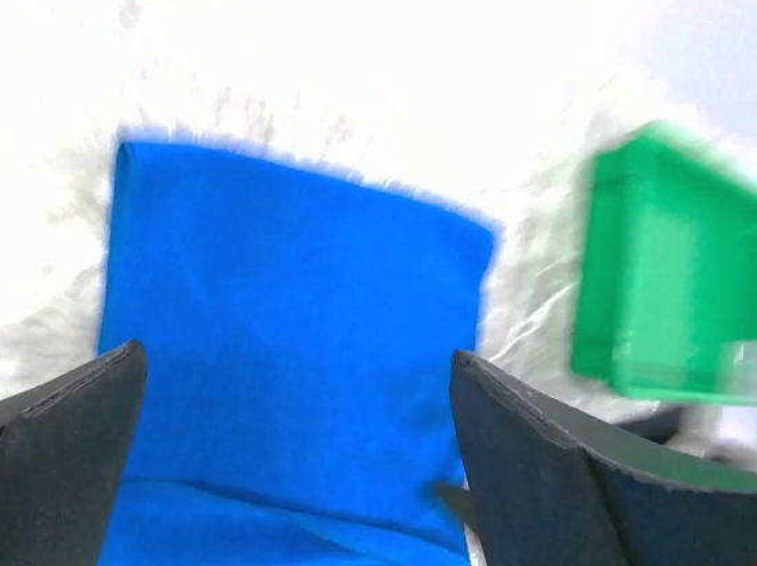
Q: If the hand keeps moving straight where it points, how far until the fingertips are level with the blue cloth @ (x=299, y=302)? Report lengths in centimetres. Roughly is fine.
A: 15 cm
